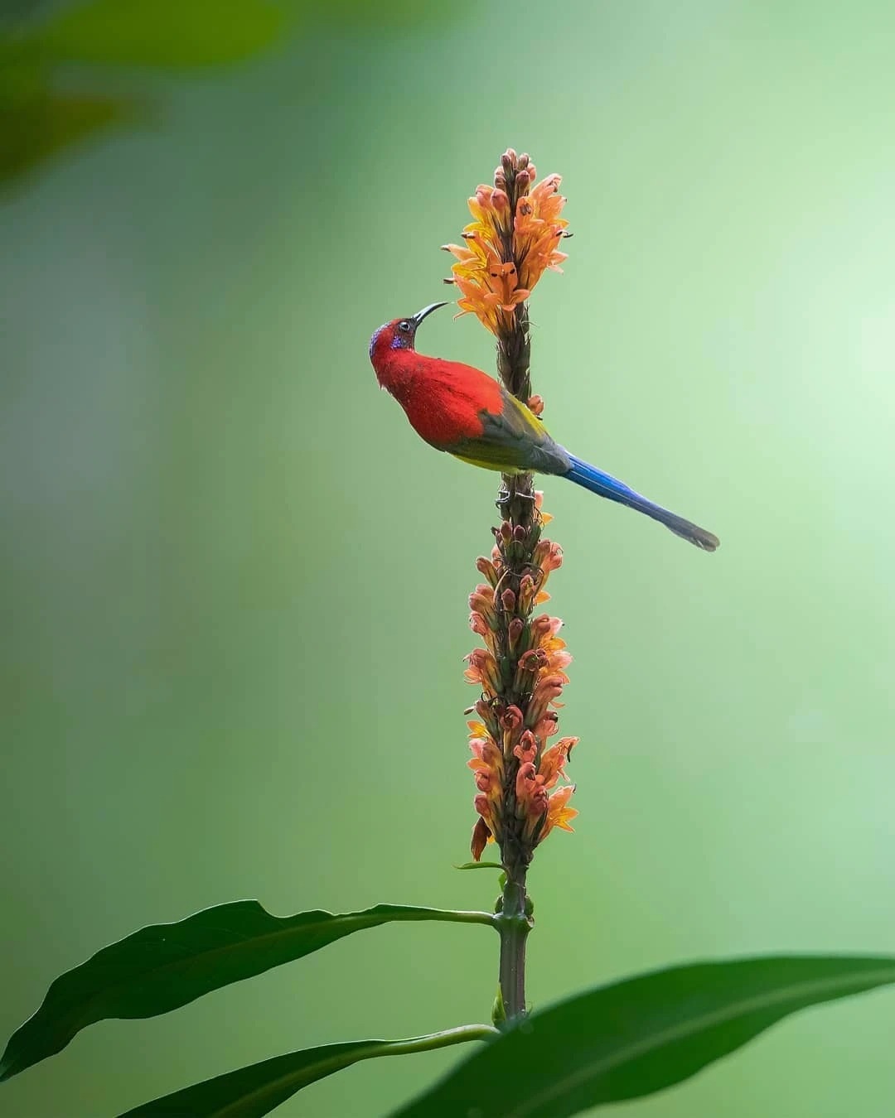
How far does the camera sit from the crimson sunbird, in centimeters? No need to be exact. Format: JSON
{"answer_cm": 39}
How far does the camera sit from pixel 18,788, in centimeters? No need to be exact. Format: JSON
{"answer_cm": 54}
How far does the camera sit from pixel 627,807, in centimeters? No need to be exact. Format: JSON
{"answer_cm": 51}
